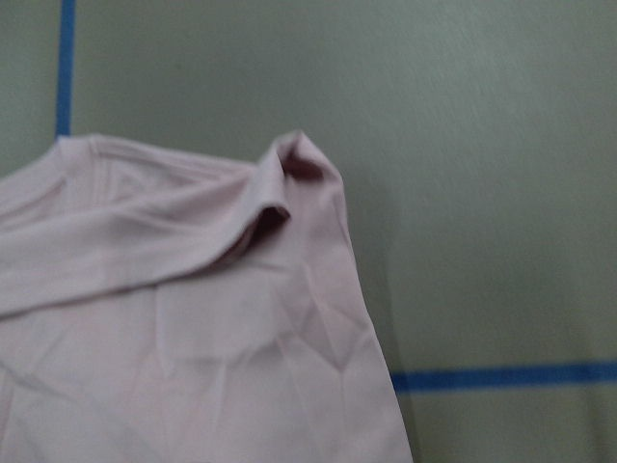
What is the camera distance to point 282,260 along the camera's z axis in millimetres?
227

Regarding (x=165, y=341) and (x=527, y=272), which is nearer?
(x=527, y=272)

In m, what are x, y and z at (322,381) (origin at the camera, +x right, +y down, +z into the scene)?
(0.006, 0.072, 0.213)

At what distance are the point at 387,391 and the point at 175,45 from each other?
0.734 ft

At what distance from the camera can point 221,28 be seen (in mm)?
260

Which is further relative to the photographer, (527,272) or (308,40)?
(308,40)

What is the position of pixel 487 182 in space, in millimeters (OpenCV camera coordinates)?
(88, -23, 221)

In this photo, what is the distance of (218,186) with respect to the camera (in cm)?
24.1

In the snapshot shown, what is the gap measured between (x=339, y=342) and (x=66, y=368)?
148 millimetres

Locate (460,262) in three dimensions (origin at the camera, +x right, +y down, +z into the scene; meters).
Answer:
(0.073, 0.016, 0.217)

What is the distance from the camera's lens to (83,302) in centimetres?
24.3

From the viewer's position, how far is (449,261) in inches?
8.56

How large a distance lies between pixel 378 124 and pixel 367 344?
0.113m

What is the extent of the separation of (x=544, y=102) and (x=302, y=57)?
129 millimetres

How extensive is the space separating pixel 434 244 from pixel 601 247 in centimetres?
7.6

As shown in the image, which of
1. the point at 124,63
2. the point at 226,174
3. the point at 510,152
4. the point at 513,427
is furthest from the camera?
the point at 124,63

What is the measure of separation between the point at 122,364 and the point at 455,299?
173 millimetres

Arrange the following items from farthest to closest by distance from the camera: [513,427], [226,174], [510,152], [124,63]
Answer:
[124,63]
[226,174]
[510,152]
[513,427]

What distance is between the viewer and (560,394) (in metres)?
0.200

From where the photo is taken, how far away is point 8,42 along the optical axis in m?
0.283

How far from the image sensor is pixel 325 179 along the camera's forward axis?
232mm

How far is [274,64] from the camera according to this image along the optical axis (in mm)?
251

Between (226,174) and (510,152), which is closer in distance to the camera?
(510,152)
